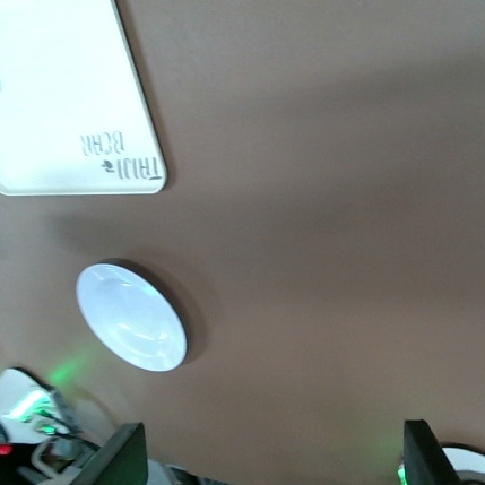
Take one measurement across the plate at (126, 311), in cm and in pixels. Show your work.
Real span ≈ 22.0 cm
Opposite edges: (84, 270), (178, 364)
Span in the image = √((178 − 84)² + (364 − 270)²) = 133 px
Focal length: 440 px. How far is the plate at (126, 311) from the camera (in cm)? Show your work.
Depth = focal length × real span / span in the image = 440 × 22.0 / 133 = 72.8 cm
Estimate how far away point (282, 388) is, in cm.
72.0
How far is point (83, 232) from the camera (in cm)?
72.0
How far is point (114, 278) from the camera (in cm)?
70.5
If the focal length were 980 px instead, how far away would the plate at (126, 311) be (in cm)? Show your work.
Depth = focal length × real span / span in the image = 980 × 22.0 / 133 = 162.1 cm
